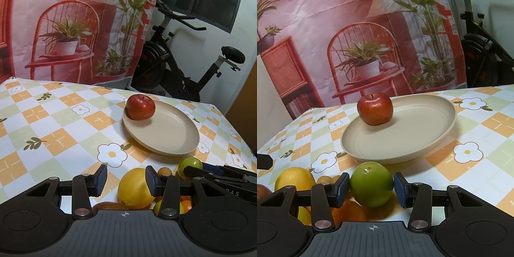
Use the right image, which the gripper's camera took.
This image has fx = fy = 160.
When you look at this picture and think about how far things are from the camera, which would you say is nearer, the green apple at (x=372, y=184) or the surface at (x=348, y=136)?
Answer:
the green apple at (x=372, y=184)
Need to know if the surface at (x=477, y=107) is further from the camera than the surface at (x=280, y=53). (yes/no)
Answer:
no
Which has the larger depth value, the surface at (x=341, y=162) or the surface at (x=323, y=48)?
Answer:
the surface at (x=323, y=48)
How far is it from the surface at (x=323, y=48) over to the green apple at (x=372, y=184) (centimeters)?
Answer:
approximately 85.3 cm
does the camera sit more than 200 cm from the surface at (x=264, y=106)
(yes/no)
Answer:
no
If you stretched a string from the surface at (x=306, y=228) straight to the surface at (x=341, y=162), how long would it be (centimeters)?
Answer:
approximately 21.4 cm
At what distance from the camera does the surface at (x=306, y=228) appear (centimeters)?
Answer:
approximately 4.9 cm
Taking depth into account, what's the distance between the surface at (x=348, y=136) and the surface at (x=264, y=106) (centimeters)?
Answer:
approximately 112.3 cm
